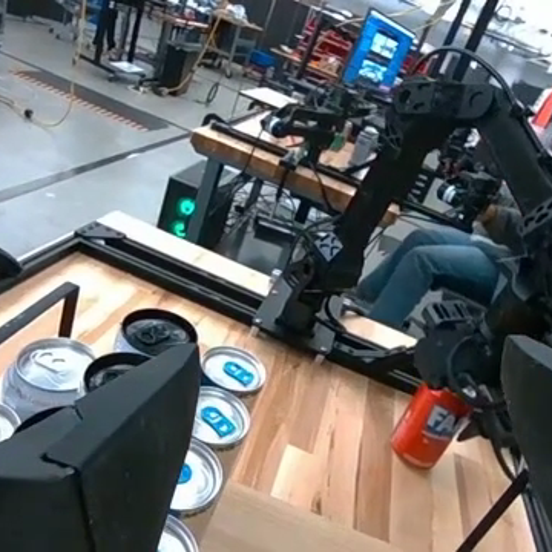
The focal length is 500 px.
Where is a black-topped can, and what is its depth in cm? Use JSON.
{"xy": [155, 330], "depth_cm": 35.6}
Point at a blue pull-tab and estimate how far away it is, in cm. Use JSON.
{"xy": [212, 416], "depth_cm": 33.1}
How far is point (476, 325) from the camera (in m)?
0.520
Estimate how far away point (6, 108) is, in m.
3.985
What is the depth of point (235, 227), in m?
2.943
